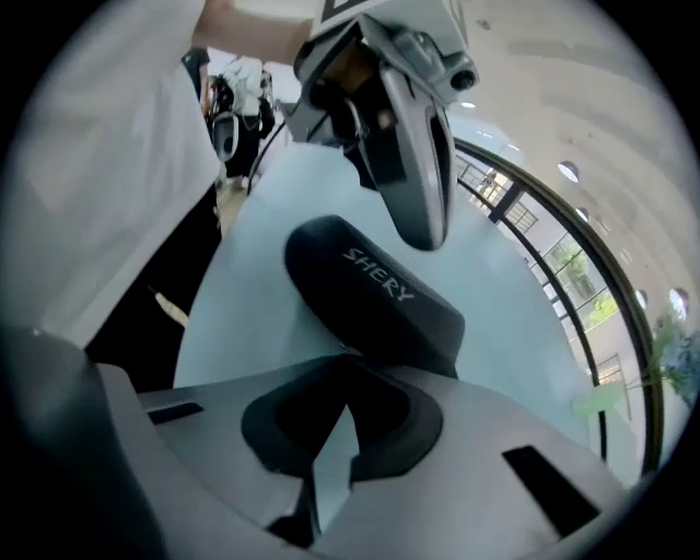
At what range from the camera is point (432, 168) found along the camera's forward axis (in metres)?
0.068

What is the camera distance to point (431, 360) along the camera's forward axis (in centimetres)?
9.9

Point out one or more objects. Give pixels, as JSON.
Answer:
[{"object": "case", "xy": [372, 293]}]

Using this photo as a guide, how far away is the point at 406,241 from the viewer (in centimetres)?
9.6

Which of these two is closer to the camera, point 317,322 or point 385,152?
point 385,152

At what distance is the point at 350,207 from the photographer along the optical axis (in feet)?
0.847

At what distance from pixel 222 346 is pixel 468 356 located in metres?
0.222

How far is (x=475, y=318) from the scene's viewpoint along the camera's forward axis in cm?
17.7

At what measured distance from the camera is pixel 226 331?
101 millimetres

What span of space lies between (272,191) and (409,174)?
0.242 metres

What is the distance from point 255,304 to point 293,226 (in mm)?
109

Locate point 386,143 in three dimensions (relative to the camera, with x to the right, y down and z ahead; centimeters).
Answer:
(1.7, -6.1, 6.4)

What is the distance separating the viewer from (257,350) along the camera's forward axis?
0.332 ft

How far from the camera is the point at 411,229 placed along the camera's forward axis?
8.8cm

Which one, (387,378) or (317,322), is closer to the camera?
(387,378)

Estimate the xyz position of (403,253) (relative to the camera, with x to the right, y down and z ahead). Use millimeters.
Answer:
(71, -30, 217)

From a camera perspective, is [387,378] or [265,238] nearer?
[387,378]
